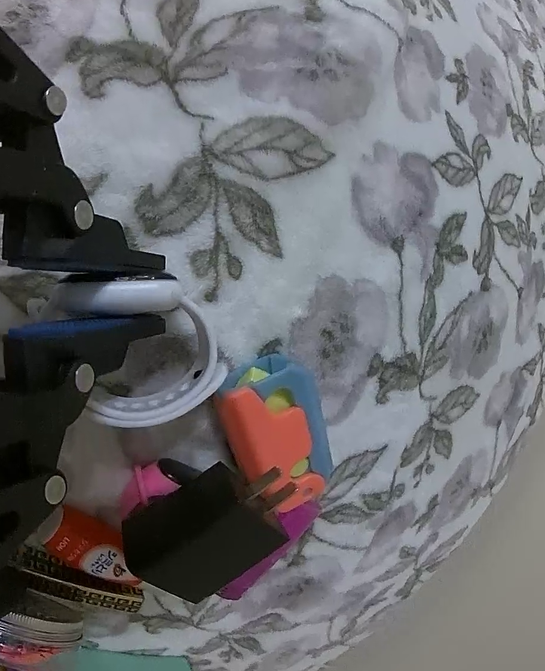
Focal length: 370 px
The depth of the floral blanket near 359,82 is 0.136 m.
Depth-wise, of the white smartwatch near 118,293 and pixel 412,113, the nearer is the white smartwatch near 118,293.
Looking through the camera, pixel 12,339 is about 0.061 m away.
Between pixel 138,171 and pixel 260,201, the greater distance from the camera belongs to pixel 260,201.
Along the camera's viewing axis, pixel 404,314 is 0.179 m out.
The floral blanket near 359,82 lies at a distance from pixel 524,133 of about 0.174 m.
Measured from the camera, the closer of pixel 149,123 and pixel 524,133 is pixel 149,123.
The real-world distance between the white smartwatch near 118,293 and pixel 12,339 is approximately 0.035 m.
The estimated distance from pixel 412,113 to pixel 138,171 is 0.139 m.
